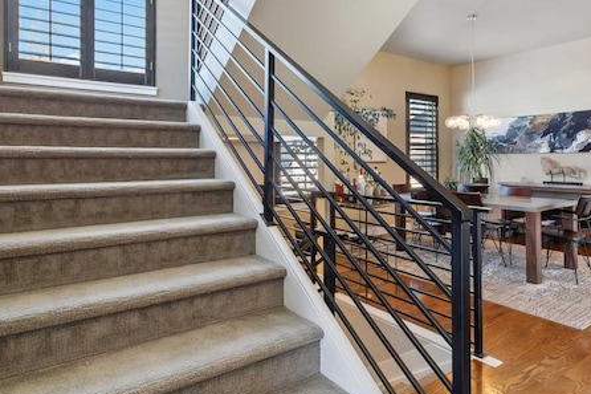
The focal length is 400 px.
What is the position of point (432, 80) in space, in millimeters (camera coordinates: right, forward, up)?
(2464, 6931, 2098)

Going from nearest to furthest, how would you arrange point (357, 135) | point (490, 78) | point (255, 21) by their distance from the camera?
point (255, 21) → point (357, 135) → point (490, 78)

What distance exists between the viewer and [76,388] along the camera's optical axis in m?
1.14

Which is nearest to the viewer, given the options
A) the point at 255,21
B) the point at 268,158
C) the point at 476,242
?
the point at 268,158

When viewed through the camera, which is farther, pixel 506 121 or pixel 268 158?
pixel 506 121

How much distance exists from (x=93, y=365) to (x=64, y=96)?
1.63 meters

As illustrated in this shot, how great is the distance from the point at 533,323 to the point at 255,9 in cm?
287

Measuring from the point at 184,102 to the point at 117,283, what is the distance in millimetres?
1474

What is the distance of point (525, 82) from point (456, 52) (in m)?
1.21

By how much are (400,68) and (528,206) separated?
143 inches

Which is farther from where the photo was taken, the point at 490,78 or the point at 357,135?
the point at 490,78

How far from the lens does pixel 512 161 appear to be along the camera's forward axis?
6.39 m

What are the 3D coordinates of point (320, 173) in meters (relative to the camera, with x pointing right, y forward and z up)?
(0.31, 4.90, 0.30)

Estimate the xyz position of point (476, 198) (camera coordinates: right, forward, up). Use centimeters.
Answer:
(174, 373, -1)

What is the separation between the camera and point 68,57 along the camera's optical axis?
11.5 ft

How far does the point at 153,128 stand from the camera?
2.31 meters

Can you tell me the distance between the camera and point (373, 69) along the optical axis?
615 centimetres

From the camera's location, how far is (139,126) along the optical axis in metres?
2.27

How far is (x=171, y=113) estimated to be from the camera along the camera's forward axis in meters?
2.62

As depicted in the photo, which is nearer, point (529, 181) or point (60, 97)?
point (60, 97)

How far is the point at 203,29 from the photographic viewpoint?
2944mm

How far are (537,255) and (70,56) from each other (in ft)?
14.8

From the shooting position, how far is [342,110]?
132 cm
